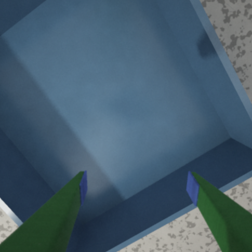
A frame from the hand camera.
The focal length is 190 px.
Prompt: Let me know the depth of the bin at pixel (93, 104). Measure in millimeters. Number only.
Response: 249

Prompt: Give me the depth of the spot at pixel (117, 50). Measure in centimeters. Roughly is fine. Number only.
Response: 23

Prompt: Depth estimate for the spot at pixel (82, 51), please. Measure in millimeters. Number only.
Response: 234

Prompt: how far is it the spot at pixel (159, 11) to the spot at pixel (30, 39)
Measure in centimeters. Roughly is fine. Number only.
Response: 16

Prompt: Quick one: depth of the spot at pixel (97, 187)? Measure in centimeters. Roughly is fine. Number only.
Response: 28

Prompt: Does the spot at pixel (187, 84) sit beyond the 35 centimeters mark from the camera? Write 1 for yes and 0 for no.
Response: 0

